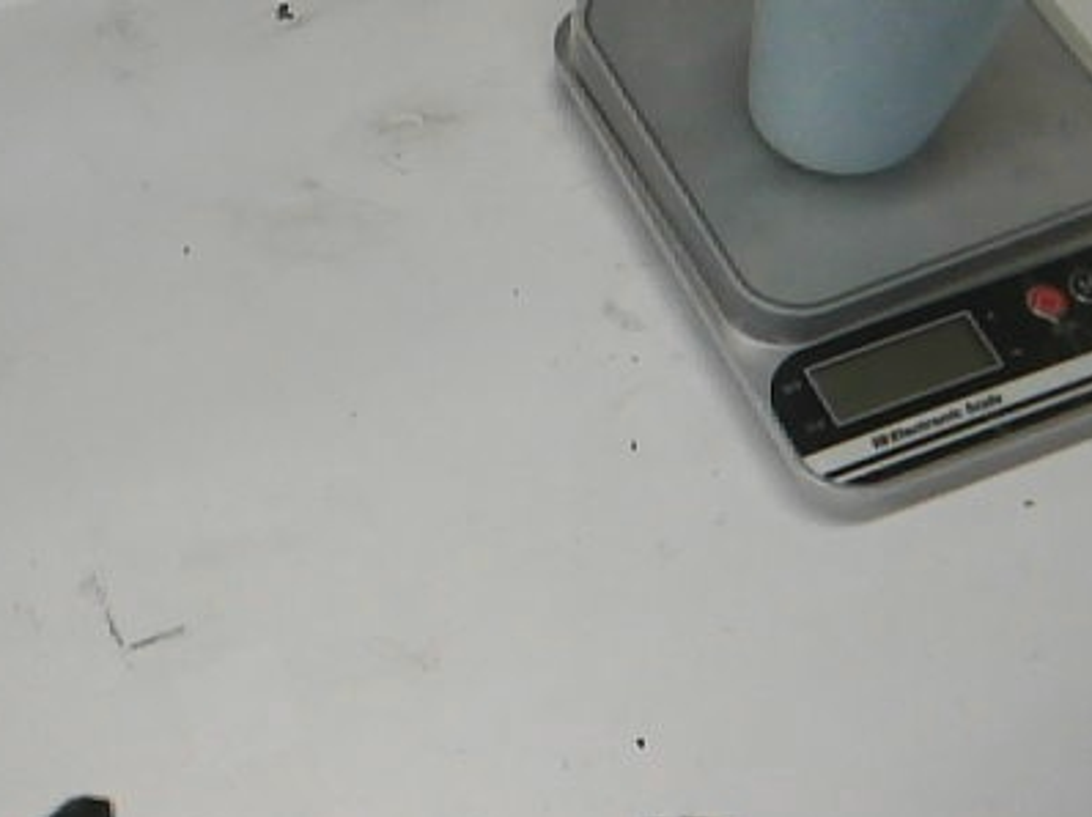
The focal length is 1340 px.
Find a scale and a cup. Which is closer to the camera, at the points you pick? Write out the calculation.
Scale: pixel (928, 322), depth ~ 40.2 cm
Cup: pixel (854, 80), depth ~ 36.4 cm
Comparison: 36.4 < 40.2
Closer to the camera: cup
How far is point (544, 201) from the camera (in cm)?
45.3
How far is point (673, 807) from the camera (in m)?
0.367
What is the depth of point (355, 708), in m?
0.382
